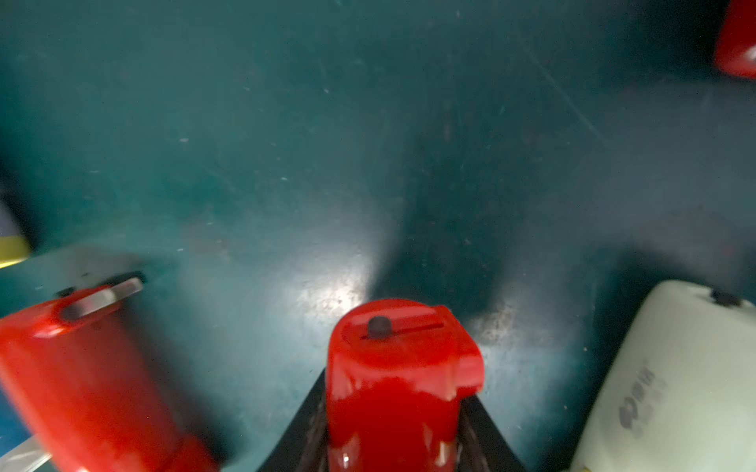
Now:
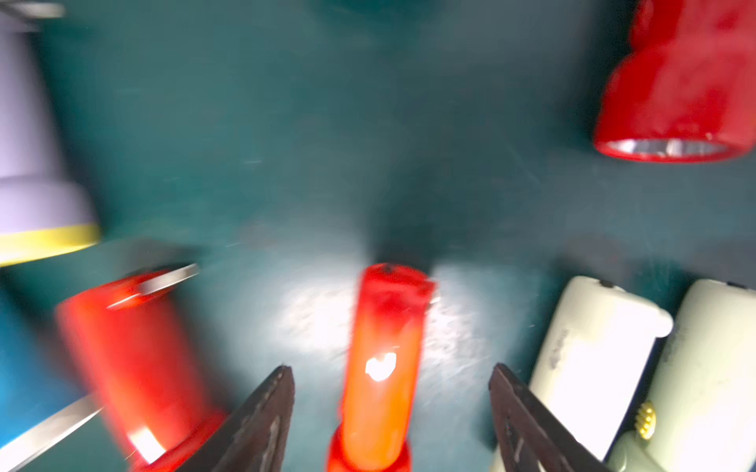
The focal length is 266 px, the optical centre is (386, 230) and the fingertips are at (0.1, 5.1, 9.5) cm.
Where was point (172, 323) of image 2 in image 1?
[121, 343]
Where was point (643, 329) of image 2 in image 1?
out of view
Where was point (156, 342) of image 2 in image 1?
[98, 370]
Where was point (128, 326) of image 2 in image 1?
[58, 357]
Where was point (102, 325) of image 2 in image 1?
[23, 359]
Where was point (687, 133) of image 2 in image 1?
out of view
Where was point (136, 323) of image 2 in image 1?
[68, 352]
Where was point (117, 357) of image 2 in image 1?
[47, 395]
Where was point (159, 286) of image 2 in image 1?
[93, 306]
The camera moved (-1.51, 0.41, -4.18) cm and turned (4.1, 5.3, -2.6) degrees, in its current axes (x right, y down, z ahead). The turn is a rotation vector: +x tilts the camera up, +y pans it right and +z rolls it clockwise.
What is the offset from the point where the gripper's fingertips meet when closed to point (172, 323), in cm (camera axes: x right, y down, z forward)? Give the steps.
In image 1: (121, 343)
Lens distortion: small
With the camera's turn undone = (121, 343) rotated by (-4.1, -5.3, 2.6) degrees = (50, 366)
Parallax in x = 50 - 172 = -122 px
Pixels from centre = 50 - 386 = -336 px
Depth = (focal length · move right - pixels from centre · move ahead) / parallax = (266 · (-1.51) - (-336) · (-4.18)) / (-122) = (-401.66 - 1404.48) / (-122) = -1806.14 / (-122) = 14.8 cm
Right of the camera ≈ -12.0 cm
Down from the camera ≈ 4.8 cm
Offset = (right, down, depth) - fingertips = (-12.0, 4.8, 14.8) - (0.1, 5.1, 9.5) = (-12.1, -0.3, 5.3) cm
Would closing now pinch that exact spot? no
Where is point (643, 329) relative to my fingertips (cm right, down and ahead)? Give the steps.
In image 1: out of view, so can't triangulate
Depth by eye ≈ 10.9 cm
Right of the camera ≈ 10.6 cm
Down from the camera ≈ 3.8 cm
Offset = (right, down, depth) - fingertips = (10.6, 3.8, 10.9) - (0.1, 5.1, 9.5) = (10.5, -1.3, 1.4) cm
Would closing now pinch that exact spot? no
